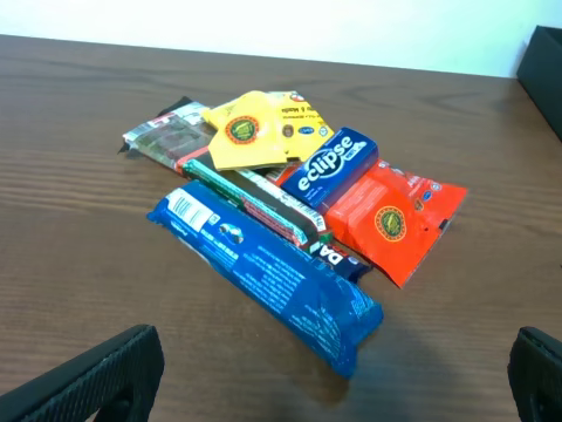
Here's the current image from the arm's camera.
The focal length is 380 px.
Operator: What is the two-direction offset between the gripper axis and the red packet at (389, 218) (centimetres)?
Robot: 4.3 to the right, 6.3 down
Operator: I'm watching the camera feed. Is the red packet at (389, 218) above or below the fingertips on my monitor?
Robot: Above
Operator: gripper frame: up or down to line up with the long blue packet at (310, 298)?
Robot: down
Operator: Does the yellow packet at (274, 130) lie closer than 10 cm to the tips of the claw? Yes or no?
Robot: No
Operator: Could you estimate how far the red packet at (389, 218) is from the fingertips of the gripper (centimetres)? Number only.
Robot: 20.6
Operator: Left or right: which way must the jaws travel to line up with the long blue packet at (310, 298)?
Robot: left
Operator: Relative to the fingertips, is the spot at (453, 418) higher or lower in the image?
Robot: Lower
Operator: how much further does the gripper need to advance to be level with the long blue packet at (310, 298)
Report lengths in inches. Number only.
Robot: 4.4
